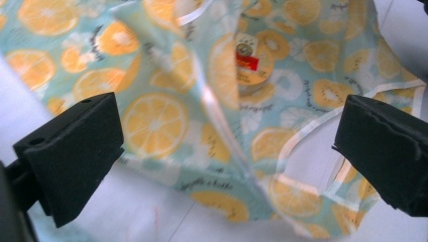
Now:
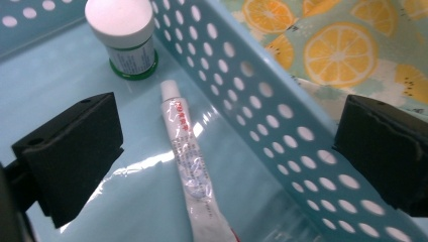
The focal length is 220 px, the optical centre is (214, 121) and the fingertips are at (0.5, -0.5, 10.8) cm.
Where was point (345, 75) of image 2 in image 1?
[164, 142]
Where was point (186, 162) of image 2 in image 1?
out of view
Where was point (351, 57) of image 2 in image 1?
[167, 123]
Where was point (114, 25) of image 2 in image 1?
out of view
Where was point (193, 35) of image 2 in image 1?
out of view
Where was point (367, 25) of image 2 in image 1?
[171, 91]
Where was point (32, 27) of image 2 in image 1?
out of view
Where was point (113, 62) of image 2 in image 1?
out of view
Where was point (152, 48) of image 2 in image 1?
out of view
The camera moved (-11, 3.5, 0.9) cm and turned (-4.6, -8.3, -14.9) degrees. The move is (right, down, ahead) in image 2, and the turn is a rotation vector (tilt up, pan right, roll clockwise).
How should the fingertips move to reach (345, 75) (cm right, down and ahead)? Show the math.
Same point in image 1: (164, 142)
Lens distortion: small
Without the rotation = (164, 142) rotated by (4.6, 8.3, 14.9) degrees = (195, 115)
Parallax in x = 195 - 345 = -150 px
Pixels from centre = 195 - 214 = -19 px
Depth = (focal length * move right - pixels from centre * move ahead) / parallax = (220 * (-11) - (-19) * 0.9) / (-150) = (-2420 - (-17.1)) / (-150) = -2402.9 / (-150) = 16.0 cm
Right of the camera ≈ 9.7 cm
Down from the camera ≈ -3.4 cm
From the fingertips = (right, down, depth) - fingertips = (9.7, -3.4, 16.0) - (0.5, -0.5, 10.8) = (9.2, -2.9, 5.2) cm
Between the fingers? no
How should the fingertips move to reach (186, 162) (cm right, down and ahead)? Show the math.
Same point in image 1: out of view, so can't triangulate
Depth ≈ 14.4 cm
Right of the camera = (x - centre x) * depth / focal length = (186 - 214) * 14.4 / 220 = -1.8 cm
Down from the camera = (y - centre y) * depth / focal length = (162 - 121) * 14.4 / 220 = 2.7 cm
From the fingertips = (right, down, depth) - fingertips = (-1.8, 2.7, 14.4) - (0.5, -0.5, 10.8) = (-2.3, 3.2, 3.6) cm
Between the fingers? no
